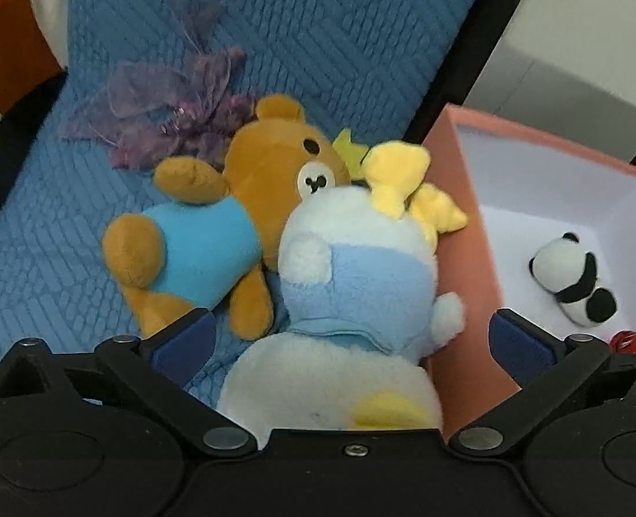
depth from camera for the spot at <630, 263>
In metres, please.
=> 0.461 m
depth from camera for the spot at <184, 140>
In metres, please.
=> 0.396 m
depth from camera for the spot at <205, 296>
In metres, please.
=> 0.315 m
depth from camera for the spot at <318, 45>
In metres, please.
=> 0.350 m
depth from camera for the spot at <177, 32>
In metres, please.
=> 0.345 m
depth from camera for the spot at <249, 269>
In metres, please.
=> 0.338 m
